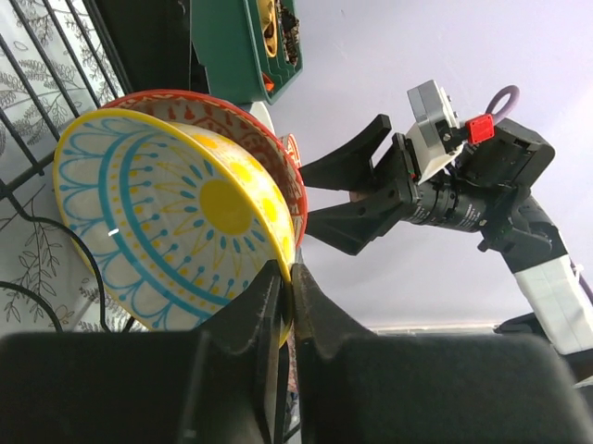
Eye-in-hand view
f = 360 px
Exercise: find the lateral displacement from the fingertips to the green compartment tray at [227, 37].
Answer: Left by 4.5 centimeters.
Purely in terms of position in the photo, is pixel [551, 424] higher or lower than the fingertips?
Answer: Lower.
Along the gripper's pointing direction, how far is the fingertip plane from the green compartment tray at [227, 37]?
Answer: ~19.1 centimeters.
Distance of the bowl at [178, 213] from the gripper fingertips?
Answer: ~6.8 centimeters.
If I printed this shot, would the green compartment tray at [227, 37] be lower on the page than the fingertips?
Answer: No.
